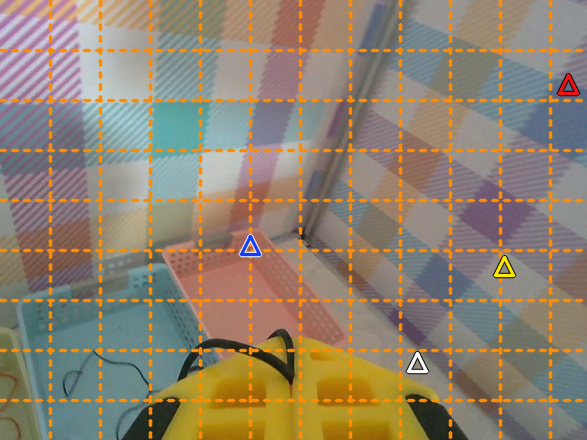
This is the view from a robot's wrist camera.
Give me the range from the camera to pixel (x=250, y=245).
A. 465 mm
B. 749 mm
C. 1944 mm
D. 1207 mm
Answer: B
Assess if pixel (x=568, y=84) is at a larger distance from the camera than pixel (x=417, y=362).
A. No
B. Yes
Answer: A
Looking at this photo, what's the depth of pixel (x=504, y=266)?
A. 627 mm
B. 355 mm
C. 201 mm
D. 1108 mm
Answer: A
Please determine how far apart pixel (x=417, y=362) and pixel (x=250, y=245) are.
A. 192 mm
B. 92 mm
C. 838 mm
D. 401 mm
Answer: D
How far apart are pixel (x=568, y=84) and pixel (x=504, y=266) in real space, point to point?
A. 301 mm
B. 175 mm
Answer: A
